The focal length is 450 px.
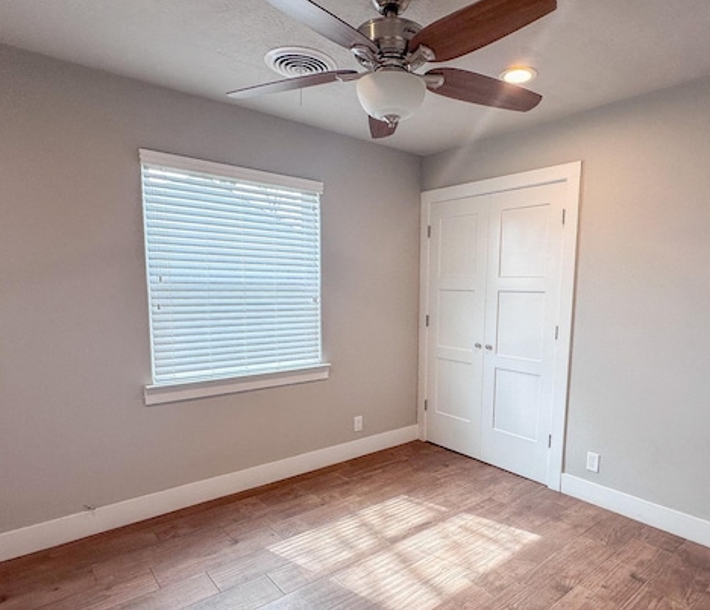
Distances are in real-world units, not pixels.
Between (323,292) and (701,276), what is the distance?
236 cm

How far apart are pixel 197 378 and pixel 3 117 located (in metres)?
1.58

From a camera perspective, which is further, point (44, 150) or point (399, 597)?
point (44, 150)

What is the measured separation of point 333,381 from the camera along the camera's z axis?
349 cm

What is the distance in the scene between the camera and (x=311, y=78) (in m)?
1.81

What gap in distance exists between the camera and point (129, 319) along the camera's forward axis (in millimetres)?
2668

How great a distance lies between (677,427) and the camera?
7.77 ft

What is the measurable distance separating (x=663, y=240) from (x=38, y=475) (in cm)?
361

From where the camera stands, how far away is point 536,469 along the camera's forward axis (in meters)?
3.07

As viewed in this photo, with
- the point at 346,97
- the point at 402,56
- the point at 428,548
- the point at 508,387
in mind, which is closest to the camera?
the point at 402,56

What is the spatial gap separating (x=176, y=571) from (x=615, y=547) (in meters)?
2.30

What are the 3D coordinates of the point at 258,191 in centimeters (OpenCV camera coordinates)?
(-61, -72, 311)

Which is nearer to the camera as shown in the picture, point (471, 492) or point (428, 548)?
point (428, 548)

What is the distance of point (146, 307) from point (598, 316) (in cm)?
273

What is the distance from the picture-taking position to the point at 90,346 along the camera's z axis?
2.55 m

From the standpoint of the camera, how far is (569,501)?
2.77 m

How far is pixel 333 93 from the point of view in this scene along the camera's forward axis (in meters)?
2.72

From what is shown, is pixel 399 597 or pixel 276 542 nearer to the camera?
pixel 399 597

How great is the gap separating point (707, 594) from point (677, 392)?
3.34ft

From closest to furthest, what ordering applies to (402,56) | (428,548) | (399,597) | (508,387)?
(402,56)
(399,597)
(428,548)
(508,387)

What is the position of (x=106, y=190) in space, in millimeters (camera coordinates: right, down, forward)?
(-1310, -592, 2608)

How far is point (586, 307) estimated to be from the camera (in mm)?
2804

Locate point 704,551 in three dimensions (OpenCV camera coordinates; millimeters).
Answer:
(1885, 1327, 2162)
